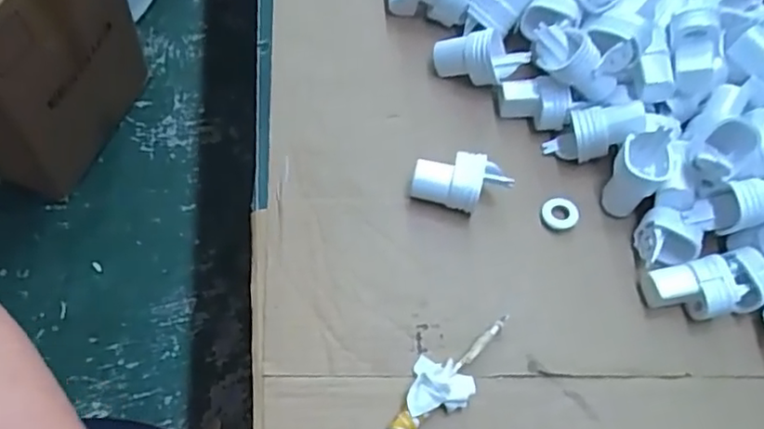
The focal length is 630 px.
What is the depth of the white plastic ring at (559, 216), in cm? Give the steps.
Edge pixels: (540, 214), (579, 214)
Actual size ≈ 2.6 cm
Size in pixels = 579 - 540 = 39 px
Depth = focal length * actual size / size in pixels = 630 * 2.6 / 39 = 42.0 cm
